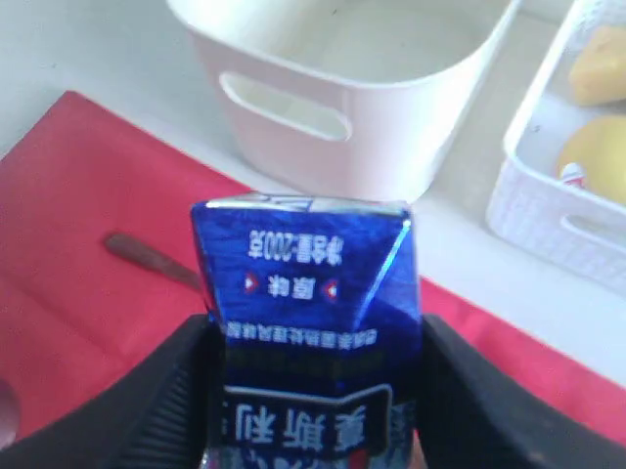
i need the depth for the spot at pixel x=361, y=156
In centimeters, please. Answer in JSON.
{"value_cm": 27.0}
Which one is more distant from the lens: the spot at pixel x=558, y=185 or the blue-white milk carton at pixel x=308, y=323? Answer in JSON.
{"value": "spot at pixel x=558, y=185"}
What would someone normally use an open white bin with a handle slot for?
It is normally used for storing and carrying small items.
Could you tell me how far apart the spot at pixel x=558, y=185 and the blue-white milk carton at pixel x=308, y=323 really are? In centimeters, please. Answer in JSON.
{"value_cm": 19.7}
How far from the camera would you say the spot at pixel x=266, y=215 is? In centimeters, please. Answer in JSON.
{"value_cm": 9.3}
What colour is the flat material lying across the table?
Red.
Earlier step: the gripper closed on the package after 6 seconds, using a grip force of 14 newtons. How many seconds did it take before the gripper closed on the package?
The gripper closed on the package after 6 seconds.
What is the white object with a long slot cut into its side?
It is a white plastic bin or basket with a handle opening.
